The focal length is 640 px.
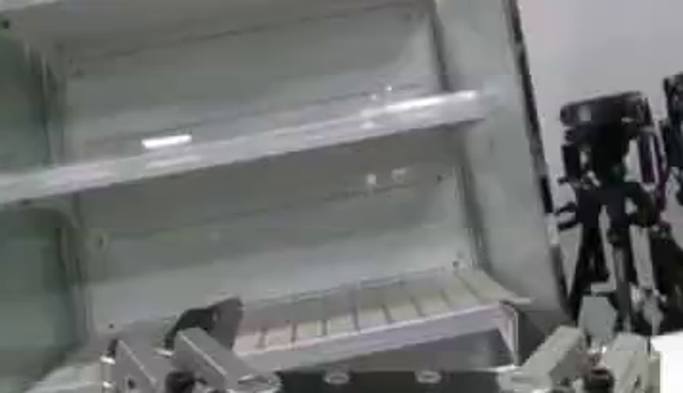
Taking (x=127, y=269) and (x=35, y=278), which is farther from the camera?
(x=127, y=269)

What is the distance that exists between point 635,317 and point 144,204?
103.7 cm

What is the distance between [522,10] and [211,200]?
0.952 meters

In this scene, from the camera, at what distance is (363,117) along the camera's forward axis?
43.05 inches

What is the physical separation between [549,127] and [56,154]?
121.9cm

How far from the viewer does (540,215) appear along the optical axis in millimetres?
1005

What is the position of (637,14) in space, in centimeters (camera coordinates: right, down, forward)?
(80.1, -49.3, 169.0)

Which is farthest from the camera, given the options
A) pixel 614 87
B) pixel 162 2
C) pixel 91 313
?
pixel 614 87

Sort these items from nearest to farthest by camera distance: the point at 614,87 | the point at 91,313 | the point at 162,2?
the point at 162,2
the point at 91,313
the point at 614,87

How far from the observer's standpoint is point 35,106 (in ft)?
4.486

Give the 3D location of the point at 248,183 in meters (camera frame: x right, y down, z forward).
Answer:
(-0.211, -0.032, 1.436)

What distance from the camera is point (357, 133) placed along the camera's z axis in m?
1.095

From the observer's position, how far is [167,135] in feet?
4.753

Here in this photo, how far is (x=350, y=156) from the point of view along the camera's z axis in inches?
56.89

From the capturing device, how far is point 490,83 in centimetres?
113.2

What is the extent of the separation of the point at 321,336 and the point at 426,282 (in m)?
0.338

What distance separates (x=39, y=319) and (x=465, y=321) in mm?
816

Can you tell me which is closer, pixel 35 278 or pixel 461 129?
pixel 35 278

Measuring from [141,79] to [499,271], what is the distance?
2.947 ft

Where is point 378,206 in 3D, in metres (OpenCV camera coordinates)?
(0.084, 0.020, 1.448)

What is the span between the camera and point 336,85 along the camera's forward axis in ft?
4.841

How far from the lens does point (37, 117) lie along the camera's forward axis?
4.497 ft

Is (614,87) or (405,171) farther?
(614,87)
